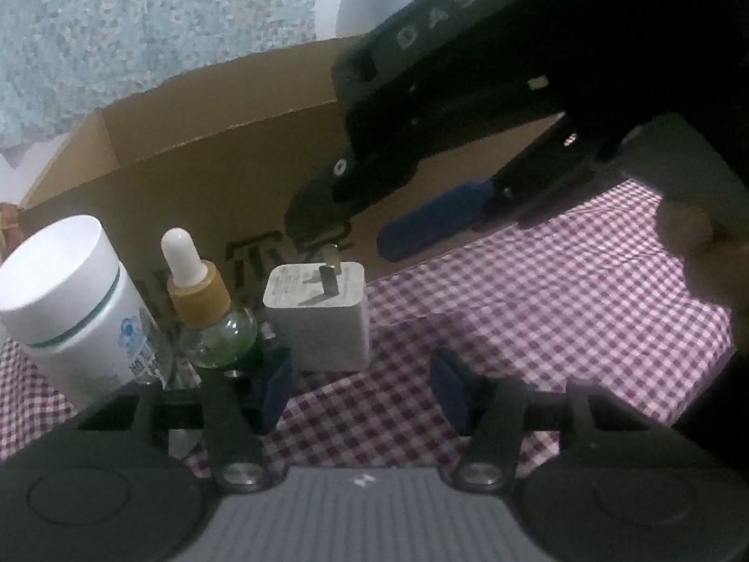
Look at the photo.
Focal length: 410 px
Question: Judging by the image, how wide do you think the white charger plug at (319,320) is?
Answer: roughly 4.5 cm

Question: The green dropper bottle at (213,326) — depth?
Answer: roughly 15.1 cm

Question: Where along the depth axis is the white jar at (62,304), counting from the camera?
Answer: roughly 10.8 cm

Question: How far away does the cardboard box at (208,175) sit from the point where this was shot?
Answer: roughly 17.0 cm

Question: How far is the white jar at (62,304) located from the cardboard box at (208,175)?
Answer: roughly 8.8 cm

